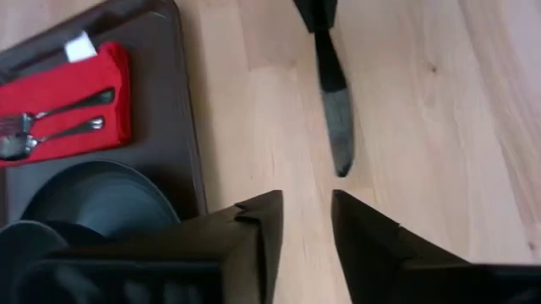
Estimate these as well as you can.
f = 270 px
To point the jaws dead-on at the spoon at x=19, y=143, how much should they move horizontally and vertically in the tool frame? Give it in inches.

13.1 inches left, 2.0 inches down.

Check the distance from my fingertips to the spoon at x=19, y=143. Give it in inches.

Roughly 16.1 inches.

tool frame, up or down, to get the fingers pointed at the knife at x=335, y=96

Up.

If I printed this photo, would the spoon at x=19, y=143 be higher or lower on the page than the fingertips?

Higher.

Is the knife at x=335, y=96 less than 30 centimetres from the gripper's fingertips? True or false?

True.

